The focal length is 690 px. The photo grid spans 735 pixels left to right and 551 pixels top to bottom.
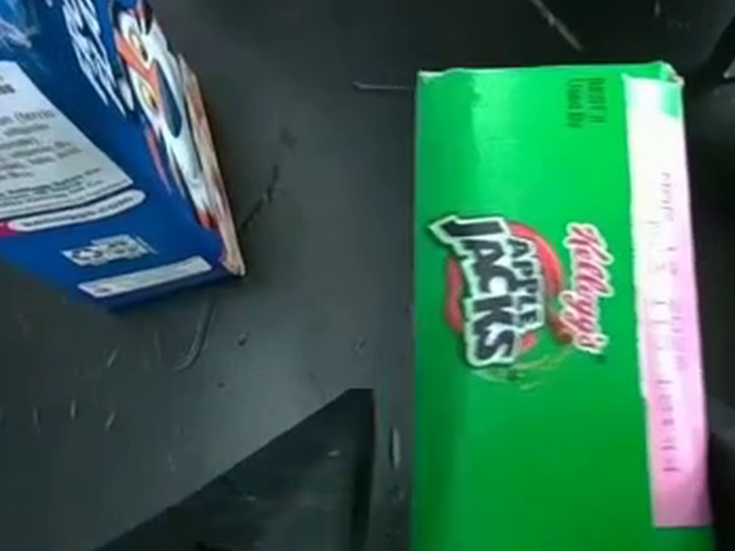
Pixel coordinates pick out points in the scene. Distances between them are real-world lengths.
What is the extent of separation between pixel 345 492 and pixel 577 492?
0.030m

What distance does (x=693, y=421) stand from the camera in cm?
7.7

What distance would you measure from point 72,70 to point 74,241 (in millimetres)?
52

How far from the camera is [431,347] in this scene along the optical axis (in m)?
0.085

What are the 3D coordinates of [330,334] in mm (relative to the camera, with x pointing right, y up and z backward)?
(-10, -18, -211)

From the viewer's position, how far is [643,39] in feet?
0.768

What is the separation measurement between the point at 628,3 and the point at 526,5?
3.7 cm

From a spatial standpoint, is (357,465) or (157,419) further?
(157,419)

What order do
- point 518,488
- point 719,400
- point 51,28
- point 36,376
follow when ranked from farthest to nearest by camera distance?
point 36,376 → point 719,400 → point 51,28 → point 518,488

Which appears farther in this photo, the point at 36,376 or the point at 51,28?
the point at 36,376

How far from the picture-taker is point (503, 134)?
0.296ft

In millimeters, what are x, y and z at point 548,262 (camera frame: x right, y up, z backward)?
(23, 2, -84)

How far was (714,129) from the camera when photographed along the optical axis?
0.221 meters

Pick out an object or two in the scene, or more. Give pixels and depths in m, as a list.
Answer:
- green box (564, 328): 0.081 m
- blue box (36, 79): 0.114 m

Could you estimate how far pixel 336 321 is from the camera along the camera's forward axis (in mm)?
212

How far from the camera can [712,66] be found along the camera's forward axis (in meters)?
0.229

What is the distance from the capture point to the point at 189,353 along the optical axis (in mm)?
213
